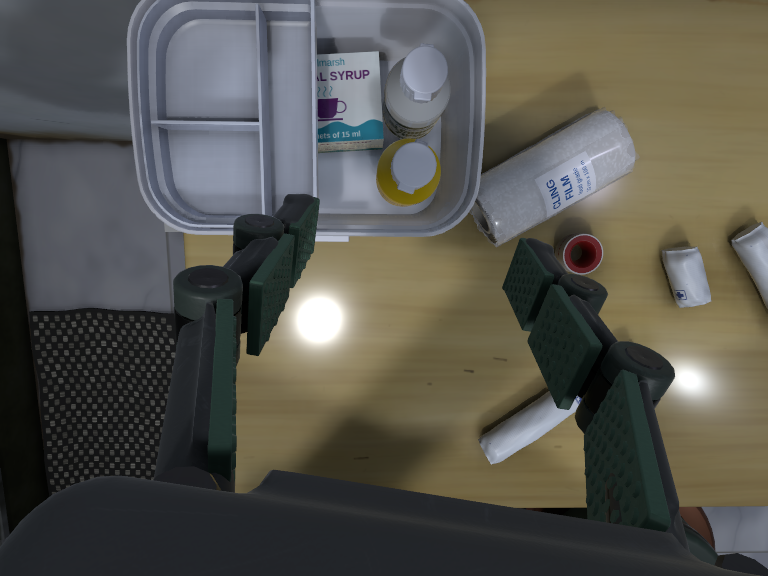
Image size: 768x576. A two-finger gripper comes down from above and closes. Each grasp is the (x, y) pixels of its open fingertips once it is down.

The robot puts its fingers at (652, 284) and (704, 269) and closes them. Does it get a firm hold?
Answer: Yes

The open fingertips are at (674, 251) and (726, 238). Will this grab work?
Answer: No

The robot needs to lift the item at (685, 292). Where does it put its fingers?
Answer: [[643, 305], [713, 244]]

